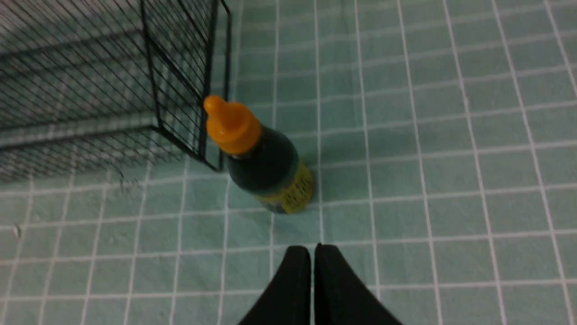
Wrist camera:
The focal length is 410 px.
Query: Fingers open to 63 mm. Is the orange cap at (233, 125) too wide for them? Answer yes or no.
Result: no
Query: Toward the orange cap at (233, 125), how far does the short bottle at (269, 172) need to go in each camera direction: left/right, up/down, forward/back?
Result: 20 mm left; 29 mm up; 45 mm back
